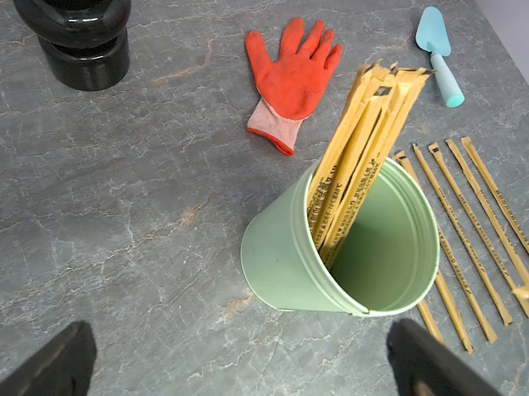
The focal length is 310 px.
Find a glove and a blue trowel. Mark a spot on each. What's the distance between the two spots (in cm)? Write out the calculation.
Glove: pixel (291, 80), depth ≈ 42.8 cm
Blue trowel: pixel (433, 42), depth ≈ 54.1 cm
Difference in the image plane ≈ 28.6 cm
Depth difference = 54.1 − 42.8 = 11.3 cm
Distance = √(difference in the image plane² + depth difference²) = √(28.6² + 11.3²) = 30.8 cm
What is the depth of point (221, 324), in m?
0.30
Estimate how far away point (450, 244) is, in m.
0.41
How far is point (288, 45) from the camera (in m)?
0.46
